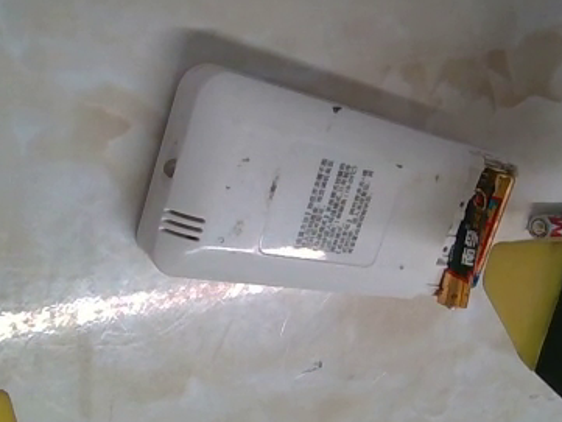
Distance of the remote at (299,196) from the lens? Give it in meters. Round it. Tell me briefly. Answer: Measured from the camera, the remote at (299,196) is 0.16 m away.
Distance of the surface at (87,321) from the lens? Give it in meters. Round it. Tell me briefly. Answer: Measured from the camera, the surface at (87,321) is 0.16 m away.
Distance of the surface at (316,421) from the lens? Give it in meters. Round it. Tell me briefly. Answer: Measured from the camera, the surface at (316,421) is 0.22 m away.
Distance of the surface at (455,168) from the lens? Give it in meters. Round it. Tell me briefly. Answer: Measured from the camera, the surface at (455,168) is 0.19 m away.
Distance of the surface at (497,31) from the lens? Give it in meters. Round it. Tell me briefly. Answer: Measured from the camera, the surface at (497,31) is 0.20 m away.
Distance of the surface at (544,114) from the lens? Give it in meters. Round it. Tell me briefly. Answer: Measured from the camera, the surface at (544,114) is 0.23 m away.
